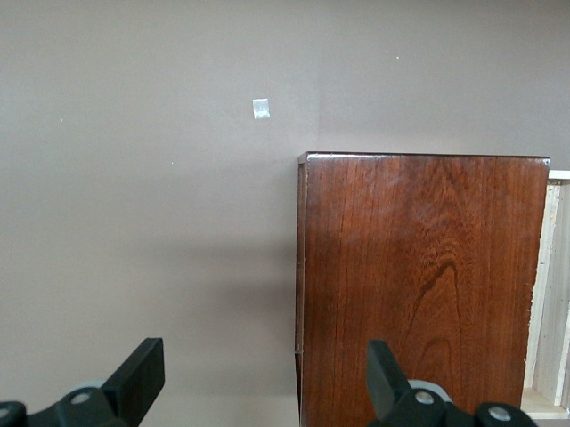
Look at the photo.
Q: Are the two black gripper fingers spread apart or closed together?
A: Spread apart.
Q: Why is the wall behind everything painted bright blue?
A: It isn't blue; it's greyish beige.
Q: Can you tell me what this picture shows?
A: A glossy reddish-brown wooden panel stands against a plain greyish wall with a small pale square on it, with part of a whitish frame at the right and black gripper fingers at the bottom.
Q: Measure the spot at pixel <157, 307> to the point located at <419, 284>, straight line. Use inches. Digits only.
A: 17.0
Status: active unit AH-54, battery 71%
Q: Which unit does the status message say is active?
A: AH-54
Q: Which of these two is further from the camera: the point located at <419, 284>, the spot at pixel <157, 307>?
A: spot at pixel <157, 307>
